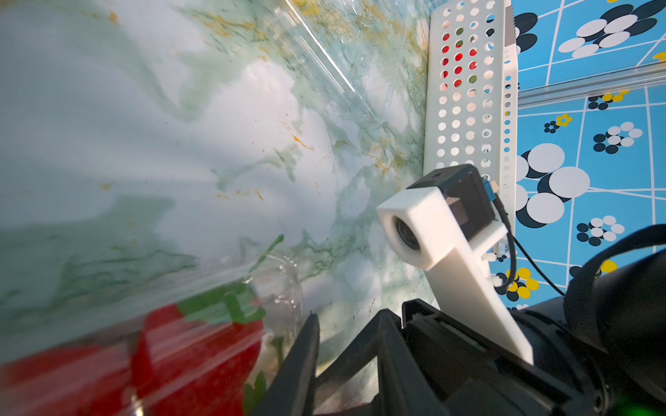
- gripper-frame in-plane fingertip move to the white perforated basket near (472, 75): right 14 cm / up 8 cm
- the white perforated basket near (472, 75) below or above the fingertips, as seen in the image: above
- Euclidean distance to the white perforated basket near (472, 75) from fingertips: 28 cm
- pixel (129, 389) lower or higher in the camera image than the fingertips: lower
